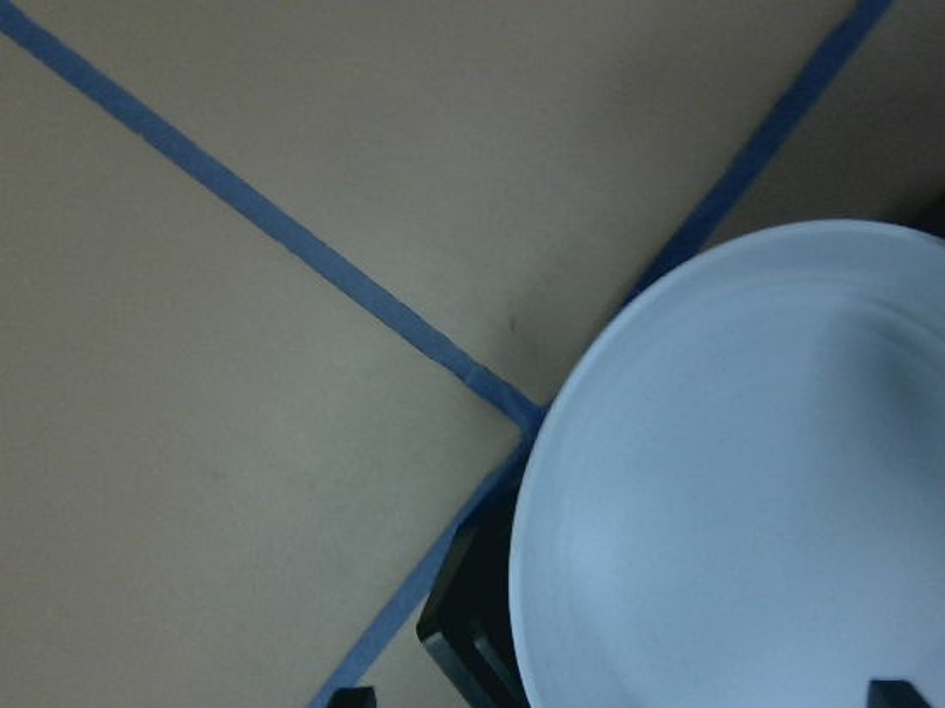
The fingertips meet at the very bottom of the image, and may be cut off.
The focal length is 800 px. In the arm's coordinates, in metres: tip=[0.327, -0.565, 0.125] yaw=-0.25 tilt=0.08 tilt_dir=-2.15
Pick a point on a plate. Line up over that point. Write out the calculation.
Plate: pixel (811, 480)
Going straight down, the gripper lands at: (604, 546)
Gap right in the image ≈ 0.068 m
Gap up in the image ≈ 0.015 m
Image right, in the arm's axes = (cos(yaw), sin(yaw)) = (cos(-0.25), sin(-0.25)) = (0.969, -0.247)
Image up, in the arm's axes = (-sin(yaw), cos(yaw)) = (0.247, 0.969)
Move = gap right × image right + gap up × image up = 0.068 × (0.969, -0.247) + 0.015 × (0.247, 0.969) = (0.070, -0.002) m
New position = tip + move = (0.327, -0.565) + (0.070, -0.002) = (0.397, -0.567) m
Distance to move = √(0.070² + (-0.002)²) = 0.070 m
Lined up already (within 0.02 m)? 0.070 ≥ 0.02, so no
